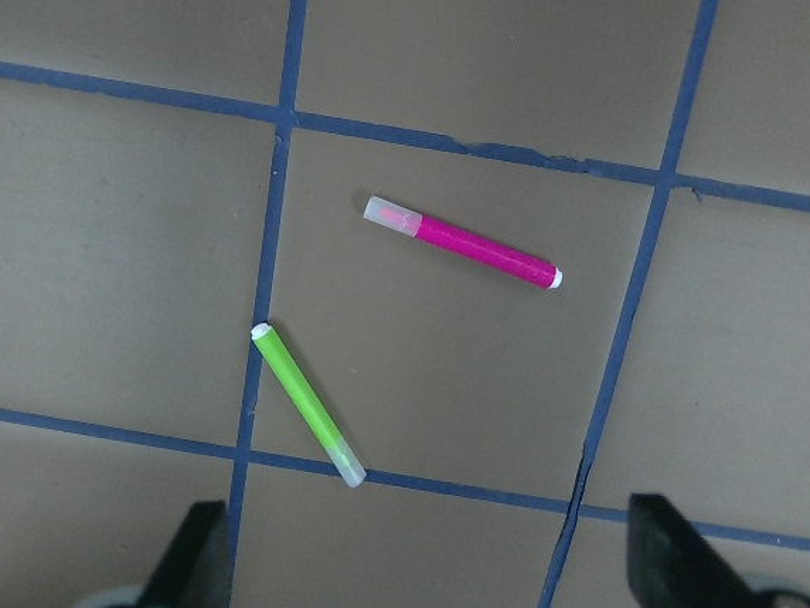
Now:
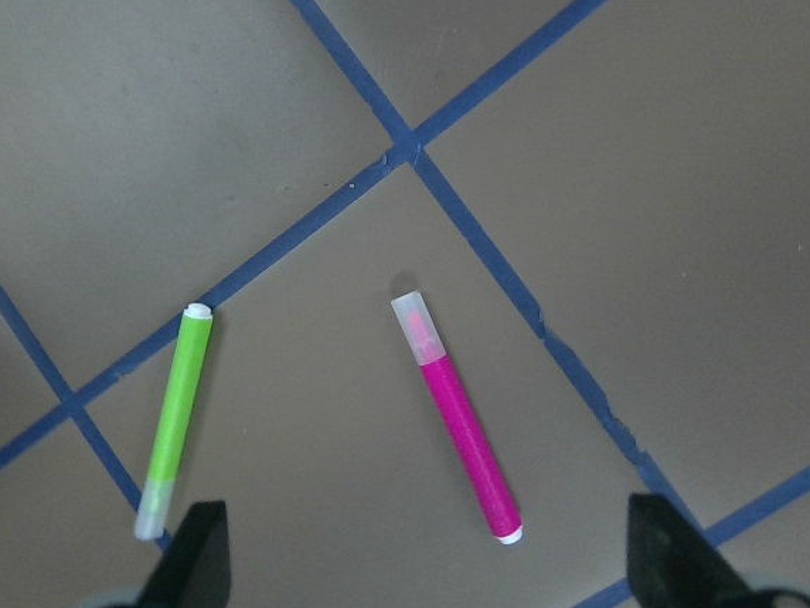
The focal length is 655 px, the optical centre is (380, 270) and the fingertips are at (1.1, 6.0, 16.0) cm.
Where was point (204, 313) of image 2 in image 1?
[265, 328]
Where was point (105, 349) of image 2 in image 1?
[229, 405]
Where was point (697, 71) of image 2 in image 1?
out of view
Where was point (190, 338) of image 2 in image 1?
[271, 350]
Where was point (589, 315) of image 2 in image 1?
[482, 113]
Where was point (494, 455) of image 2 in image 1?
[505, 245]
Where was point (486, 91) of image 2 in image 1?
[298, 41]
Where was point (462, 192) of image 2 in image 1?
[342, 114]
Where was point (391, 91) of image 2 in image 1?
[243, 94]
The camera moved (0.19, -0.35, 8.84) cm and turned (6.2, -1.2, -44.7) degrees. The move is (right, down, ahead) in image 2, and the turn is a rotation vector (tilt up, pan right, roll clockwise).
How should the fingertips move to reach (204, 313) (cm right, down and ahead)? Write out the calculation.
Match in image 1: (265, 328)
Lens distortion: small
Without the rotation = (265, 328) rotated by (-6.2, 1.2, 44.7) degrees = (243, 299)
Parallax in x = 243 - 204 = 39 px
Pixels from centre = 243 - 380 = -137 px
Depth = (focal length * move right - pixels from centre * move ahead) / parallax = (655 * 0.19 - (-137) * 8.84) / 39 = (124.45 - (-1211.08)) / 39 = 1335.53 / 39 = 34.2 cm
Right of the camera = (x - centre x) * depth / focal length = (204 - 380) * 34.2 / 655 = -9.2 cm
Down from the camera = (y - centre y) * depth / focal length = (313 - 270) * 34.2 / 655 = 2.2 cm
Offset = (right, down, depth) - fingertips = (-9.2, 2.2, 34.2) - (1.1, 6.0, 16.0) = (-10.3, -3.8, 18.2) cm
Would closing now pinch that exact spot? no
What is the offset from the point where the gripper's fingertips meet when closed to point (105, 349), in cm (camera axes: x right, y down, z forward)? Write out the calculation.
Match in image 1: (229, 405)
Lens distortion: small
Without the rotation = (229, 405) rotated by (-6.2, 1.2, 44.7) degrees = (162, 329)
Parallax in x = 162 - 105 = 57 px
Pixels from centre = 162 - 380 = -218 px
Depth = (focal length * move right - pixels from centre * move ahead) / parallax = (655 * 0.19 - (-218) * 8.84) / 57 = (124.45 - (-1927.12)) / 57 = 2051.57 / 57 = 36.0 cm
Right of the camera = (x - centre x) * depth / focal length = (105 - 380) * 36.0 / 655 = -15.1 cm
Down from the camera = (y - centre y) * depth / focal length = (349 - 270) * 36.0 / 655 = 4.3 cm
Offset = (right, down, depth) - fingertips = (-15.1, 4.3, 36.0) - (1.1, 6.0, 16.0) = (-16.2, -1.7, 20.0) cm
Would closing now pinch that exact spot? no
